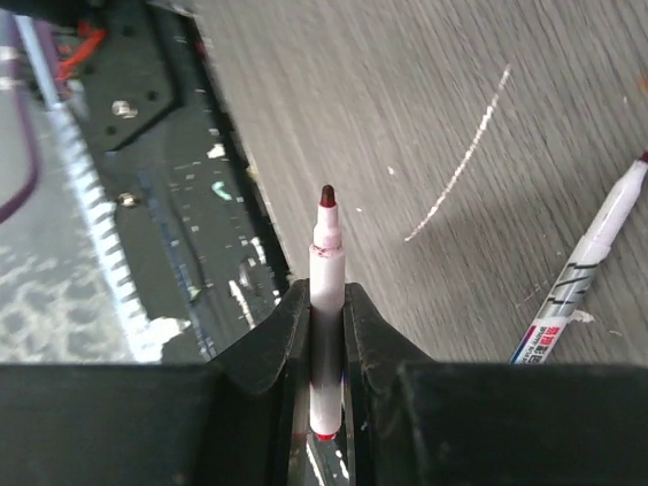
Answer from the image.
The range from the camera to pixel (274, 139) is 22 centimeters.
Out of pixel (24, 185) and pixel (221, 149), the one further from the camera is pixel (24, 185).
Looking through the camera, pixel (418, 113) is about 19 centimeters away.
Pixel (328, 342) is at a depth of 12 centimeters.
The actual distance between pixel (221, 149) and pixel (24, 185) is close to 19 centimeters.
